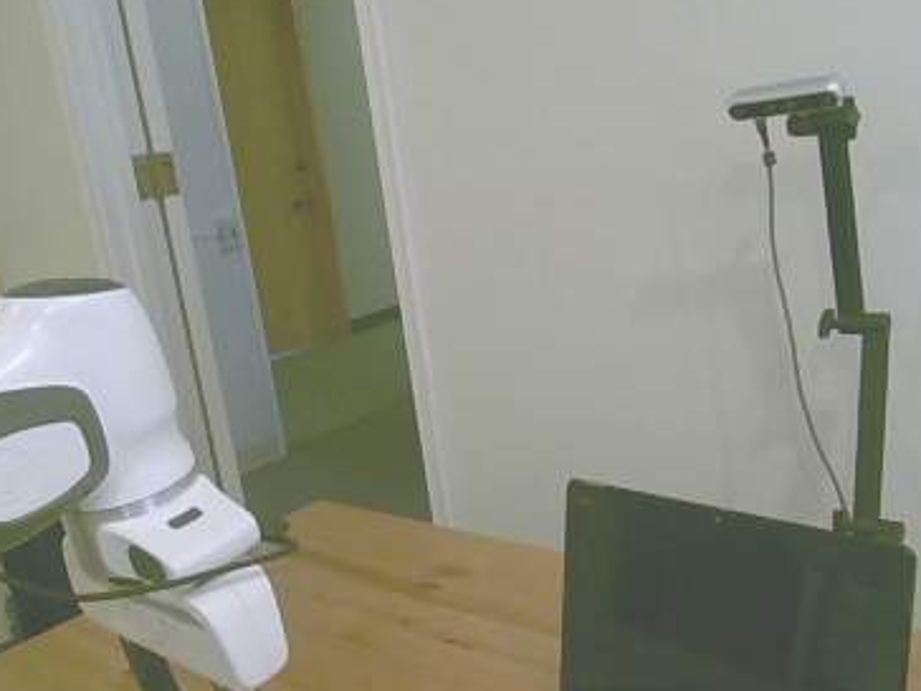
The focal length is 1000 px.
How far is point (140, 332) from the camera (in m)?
0.59
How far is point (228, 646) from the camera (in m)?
0.59
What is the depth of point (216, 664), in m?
0.61
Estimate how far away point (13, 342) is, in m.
0.55
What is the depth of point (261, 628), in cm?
60.4
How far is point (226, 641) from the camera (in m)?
0.59
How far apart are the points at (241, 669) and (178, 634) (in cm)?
6.3
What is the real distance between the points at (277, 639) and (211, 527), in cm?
8.0
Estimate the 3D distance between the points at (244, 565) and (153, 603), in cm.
8.5
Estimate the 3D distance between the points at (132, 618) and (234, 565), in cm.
11.5
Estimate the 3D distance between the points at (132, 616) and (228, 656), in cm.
11.3
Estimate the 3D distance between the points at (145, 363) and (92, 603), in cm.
21.5
